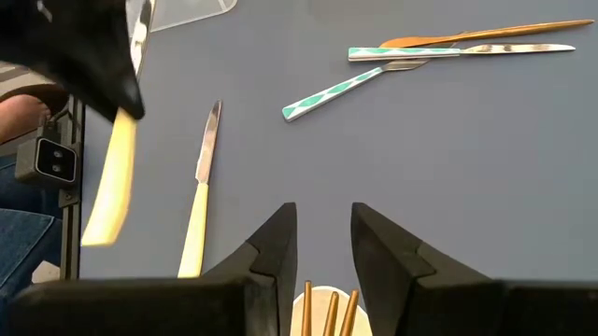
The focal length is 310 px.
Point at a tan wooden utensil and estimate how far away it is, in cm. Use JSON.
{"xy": [412, 41], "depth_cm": 34.6}
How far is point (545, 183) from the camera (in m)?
0.269
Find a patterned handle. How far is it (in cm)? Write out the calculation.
Pixel: (297, 108)
Edges: (284, 116), (380, 67)
Size in the image = √((380 − 284)² + (116 − 67)²) = 108 px
Real size ≈ 12.1 cm
Distance = focal length × real size / size in the image = 310 × 12.1 / 108 = 34.7 cm
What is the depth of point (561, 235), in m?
0.253
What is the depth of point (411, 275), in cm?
6.2
